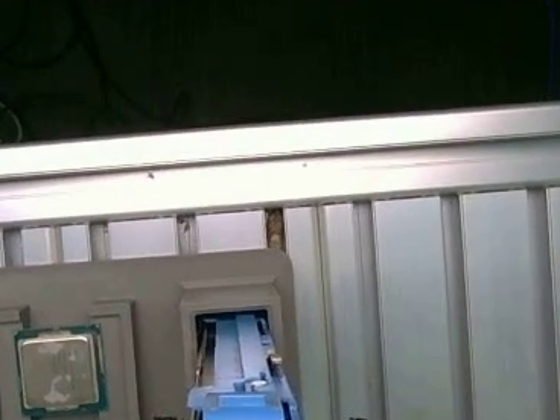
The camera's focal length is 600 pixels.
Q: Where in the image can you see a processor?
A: (61, 372)
